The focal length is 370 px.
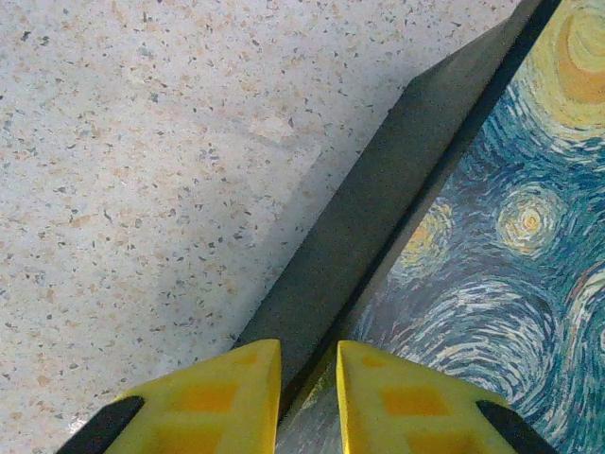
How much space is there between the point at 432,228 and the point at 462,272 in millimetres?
15

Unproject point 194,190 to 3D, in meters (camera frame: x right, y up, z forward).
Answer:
(-0.048, 0.016, 0.163)

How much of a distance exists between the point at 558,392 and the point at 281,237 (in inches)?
4.57

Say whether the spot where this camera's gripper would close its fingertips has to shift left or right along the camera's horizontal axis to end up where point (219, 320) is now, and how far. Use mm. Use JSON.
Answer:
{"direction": "left", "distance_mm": 39}

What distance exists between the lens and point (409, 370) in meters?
0.073

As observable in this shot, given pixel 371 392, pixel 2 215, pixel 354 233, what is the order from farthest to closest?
pixel 2 215 → pixel 354 233 → pixel 371 392

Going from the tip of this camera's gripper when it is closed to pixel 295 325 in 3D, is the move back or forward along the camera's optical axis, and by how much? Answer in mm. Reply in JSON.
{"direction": "forward", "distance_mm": 22}

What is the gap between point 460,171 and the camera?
9.3 centimetres

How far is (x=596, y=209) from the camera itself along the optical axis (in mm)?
104

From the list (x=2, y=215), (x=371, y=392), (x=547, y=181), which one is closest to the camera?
(x=371, y=392)

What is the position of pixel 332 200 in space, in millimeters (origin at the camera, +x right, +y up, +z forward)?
(14, 12, 172)

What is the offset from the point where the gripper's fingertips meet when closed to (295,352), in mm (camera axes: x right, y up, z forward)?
(-3, -1, 9)

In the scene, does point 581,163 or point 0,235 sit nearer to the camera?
point 581,163

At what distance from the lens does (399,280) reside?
9.3 cm

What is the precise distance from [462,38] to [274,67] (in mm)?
100

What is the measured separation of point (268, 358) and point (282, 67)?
135 millimetres

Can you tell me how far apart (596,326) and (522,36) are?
87 millimetres

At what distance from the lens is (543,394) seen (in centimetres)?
10.7

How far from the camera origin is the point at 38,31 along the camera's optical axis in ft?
0.478

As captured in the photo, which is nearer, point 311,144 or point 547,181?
point 547,181

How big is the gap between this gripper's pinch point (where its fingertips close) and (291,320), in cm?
2.8

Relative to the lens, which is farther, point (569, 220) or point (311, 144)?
point (311, 144)

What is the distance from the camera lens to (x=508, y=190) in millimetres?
97

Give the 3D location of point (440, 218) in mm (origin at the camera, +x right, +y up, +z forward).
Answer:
(35, 2, 93)

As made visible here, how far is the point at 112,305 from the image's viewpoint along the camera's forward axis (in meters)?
0.158

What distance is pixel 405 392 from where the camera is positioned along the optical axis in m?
0.068

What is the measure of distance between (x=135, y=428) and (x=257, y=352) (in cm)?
3.1
